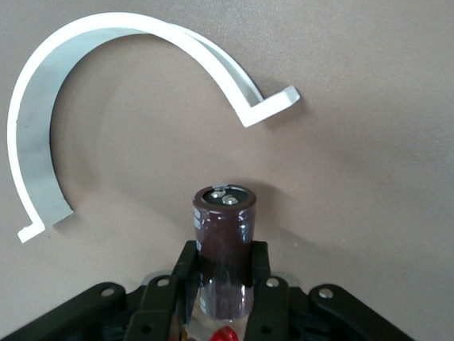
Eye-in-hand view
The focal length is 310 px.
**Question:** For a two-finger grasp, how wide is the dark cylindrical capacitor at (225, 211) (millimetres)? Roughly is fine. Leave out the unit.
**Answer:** 26

